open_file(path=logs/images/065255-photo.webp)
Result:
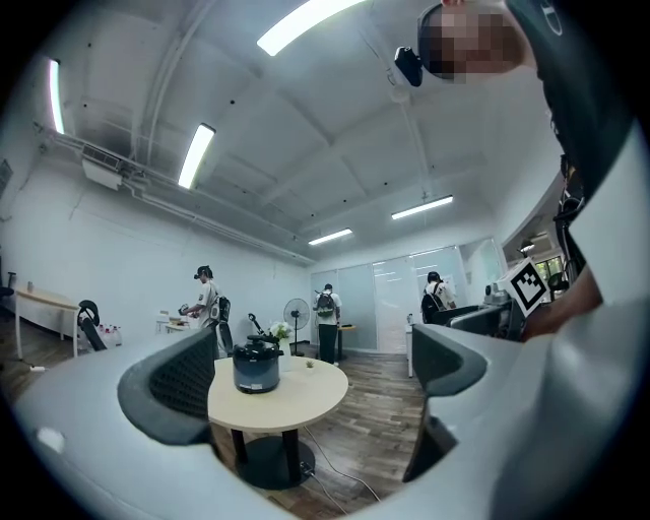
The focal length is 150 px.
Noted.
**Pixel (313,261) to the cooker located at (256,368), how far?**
4.66 m

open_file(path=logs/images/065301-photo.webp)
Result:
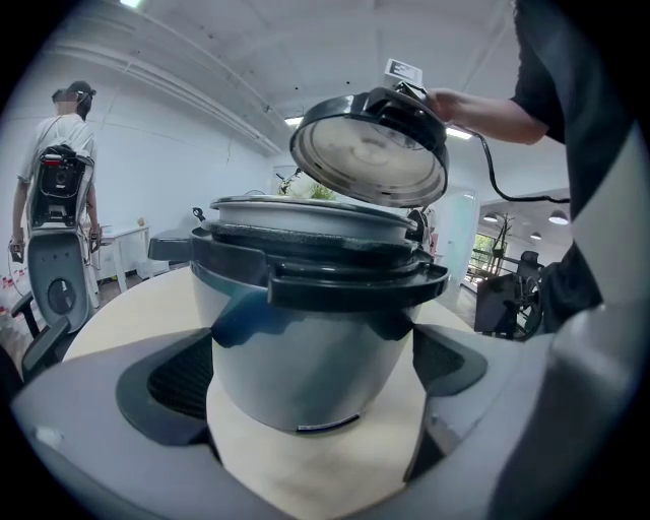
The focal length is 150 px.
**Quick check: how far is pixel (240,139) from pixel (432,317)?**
4.42 m

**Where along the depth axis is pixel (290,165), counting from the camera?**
3.80 m

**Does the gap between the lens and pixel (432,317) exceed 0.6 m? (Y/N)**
N

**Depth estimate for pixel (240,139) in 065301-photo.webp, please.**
2.80 m

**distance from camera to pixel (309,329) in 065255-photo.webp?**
5.00 m

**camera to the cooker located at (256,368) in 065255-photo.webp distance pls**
0.62 m

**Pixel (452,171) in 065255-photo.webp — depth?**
2.47 m

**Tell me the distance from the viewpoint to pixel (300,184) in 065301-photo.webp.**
0.37 m

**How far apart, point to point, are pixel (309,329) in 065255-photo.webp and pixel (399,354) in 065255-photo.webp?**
2.99 m

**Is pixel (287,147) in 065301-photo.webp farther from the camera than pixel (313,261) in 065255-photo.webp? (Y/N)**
N

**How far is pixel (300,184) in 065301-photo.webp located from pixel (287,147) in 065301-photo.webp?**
4.46 m

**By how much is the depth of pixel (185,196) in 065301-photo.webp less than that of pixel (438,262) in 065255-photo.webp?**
1.17 m

